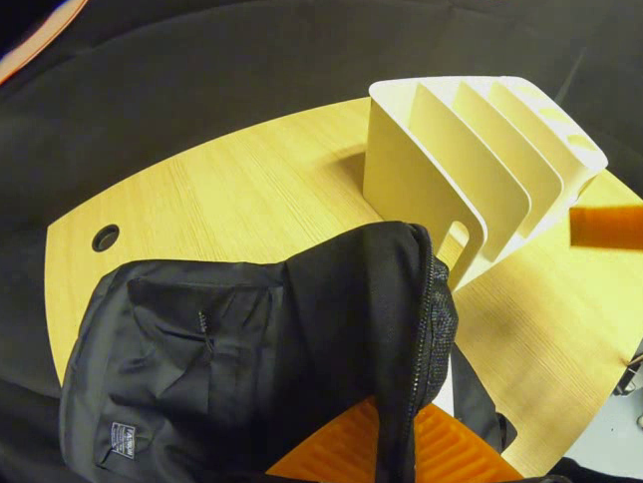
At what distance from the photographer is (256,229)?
0.450 m

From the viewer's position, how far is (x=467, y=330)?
336 millimetres

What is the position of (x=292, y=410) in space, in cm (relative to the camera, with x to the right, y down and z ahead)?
(-3.3, 16.7, 24.7)

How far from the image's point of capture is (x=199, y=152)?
584 mm

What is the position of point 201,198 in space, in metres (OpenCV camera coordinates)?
(-0.200, -0.084, 0.501)

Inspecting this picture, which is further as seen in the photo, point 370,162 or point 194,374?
point 370,162

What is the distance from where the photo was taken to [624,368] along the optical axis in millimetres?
270

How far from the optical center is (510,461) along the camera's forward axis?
224 mm

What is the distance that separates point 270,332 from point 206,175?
0.371 metres

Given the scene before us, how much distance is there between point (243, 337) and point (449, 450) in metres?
0.248

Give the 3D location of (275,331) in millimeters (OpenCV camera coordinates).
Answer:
(-47, 96, 295)

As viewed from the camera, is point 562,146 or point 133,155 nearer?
point 562,146

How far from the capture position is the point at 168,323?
11.61 inches

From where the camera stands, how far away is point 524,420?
0.832 feet

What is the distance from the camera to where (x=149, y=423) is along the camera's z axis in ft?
0.746

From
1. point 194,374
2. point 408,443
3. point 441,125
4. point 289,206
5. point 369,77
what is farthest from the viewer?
point 369,77

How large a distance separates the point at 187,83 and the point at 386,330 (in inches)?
21.39

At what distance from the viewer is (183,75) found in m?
0.428

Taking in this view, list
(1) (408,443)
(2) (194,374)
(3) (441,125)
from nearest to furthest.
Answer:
1. (1) (408,443)
2. (2) (194,374)
3. (3) (441,125)

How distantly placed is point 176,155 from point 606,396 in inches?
34.24

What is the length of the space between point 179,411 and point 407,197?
0.364 metres

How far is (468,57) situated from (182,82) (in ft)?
2.123
